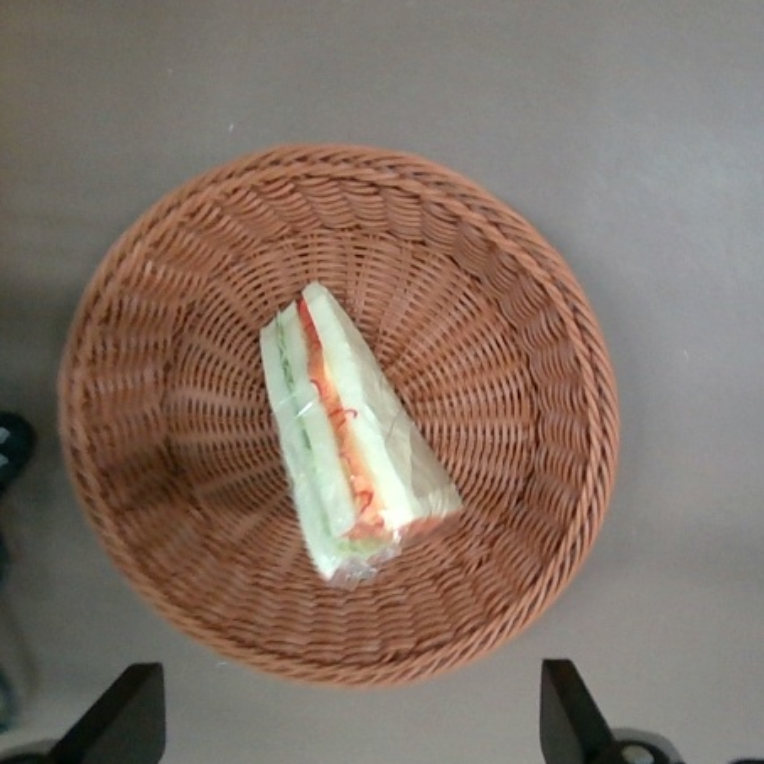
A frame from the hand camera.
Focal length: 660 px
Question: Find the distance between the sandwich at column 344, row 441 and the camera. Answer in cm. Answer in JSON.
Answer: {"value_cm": 30.1}

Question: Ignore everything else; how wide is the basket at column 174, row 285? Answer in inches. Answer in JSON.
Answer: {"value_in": 11.2}

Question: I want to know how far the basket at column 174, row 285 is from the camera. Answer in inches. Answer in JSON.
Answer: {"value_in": 13.7}

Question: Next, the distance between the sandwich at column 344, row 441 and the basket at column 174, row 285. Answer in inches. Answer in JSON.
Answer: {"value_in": 5.4}

